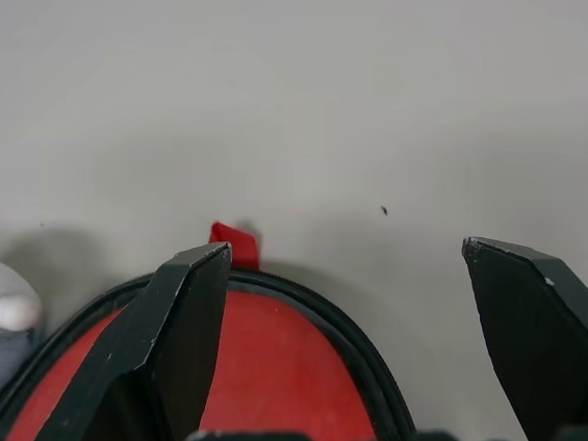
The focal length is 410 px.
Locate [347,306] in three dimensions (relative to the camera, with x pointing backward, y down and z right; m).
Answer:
(-0.167, 0.035, 0.022)

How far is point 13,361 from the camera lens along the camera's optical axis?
0.17m

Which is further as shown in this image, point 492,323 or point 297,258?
point 297,258

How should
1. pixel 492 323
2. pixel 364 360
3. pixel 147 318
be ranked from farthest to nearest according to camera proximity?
1. pixel 364 360
2. pixel 492 323
3. pixel 147 318

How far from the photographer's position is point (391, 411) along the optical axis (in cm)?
13.2

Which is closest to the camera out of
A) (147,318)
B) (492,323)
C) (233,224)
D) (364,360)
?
(147,318)

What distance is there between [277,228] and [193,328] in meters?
0.12

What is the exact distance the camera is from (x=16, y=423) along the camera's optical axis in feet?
0.55

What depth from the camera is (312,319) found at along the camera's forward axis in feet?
0.51

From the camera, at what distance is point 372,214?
18.0 centimetres

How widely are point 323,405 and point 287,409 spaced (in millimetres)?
13

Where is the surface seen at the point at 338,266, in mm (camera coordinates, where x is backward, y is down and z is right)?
(-175, 20, 19)

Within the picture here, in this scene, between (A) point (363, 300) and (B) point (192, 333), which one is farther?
(A) point (363, 300)

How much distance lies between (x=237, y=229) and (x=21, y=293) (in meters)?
0.09

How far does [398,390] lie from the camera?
0.14m

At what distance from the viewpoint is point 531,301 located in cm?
7.4

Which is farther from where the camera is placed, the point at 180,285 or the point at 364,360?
the point at 364,360

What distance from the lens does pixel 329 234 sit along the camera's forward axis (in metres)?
0.18

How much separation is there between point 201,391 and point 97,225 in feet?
0.54

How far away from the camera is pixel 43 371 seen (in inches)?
6.92

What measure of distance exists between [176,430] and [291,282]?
100 mm

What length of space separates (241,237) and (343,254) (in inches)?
1.82

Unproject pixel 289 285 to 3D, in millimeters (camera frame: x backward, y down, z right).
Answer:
(-161, 25, -1)
